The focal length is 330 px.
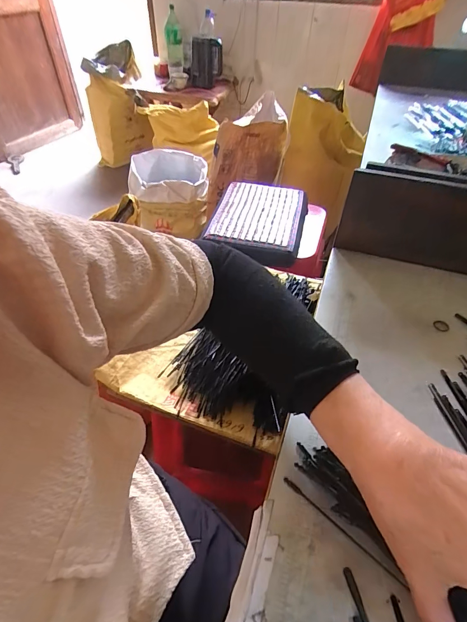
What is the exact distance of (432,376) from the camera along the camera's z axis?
1.154ft

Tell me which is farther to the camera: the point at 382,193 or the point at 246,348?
the point at 382,193

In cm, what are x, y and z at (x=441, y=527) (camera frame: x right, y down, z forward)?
(11.7, 12.1, 18.7)

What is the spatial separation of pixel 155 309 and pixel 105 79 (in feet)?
6.356

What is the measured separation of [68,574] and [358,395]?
204 mm

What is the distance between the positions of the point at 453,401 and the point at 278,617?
9.71 inches

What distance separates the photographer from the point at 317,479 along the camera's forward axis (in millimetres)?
262

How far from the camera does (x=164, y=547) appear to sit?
1.049 ft

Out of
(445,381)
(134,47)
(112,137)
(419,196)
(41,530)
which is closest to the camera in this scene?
(41,530)

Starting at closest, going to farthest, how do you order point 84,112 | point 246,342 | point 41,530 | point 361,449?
point 41,530
point 361,449
point 246,342
point 84,112

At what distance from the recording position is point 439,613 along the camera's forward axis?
197 mm

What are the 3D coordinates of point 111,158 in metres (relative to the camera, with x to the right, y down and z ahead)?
(-0.766, -0.958, 2.088)

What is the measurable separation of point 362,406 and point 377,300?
9.34 inches

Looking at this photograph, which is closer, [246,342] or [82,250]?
[82,250]

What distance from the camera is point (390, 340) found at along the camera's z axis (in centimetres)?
39.0

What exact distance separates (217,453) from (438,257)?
24.16 inches

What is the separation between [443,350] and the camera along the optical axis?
37.8 centimetres

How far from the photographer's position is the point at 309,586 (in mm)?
230

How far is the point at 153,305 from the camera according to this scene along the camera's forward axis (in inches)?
8.98

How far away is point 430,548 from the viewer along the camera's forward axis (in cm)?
19.0

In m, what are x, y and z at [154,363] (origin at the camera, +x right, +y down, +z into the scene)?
(-0.145, 0.096, 0.613)

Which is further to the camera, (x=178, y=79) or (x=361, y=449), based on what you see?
(x=178, y=79)

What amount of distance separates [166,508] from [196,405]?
0.209m
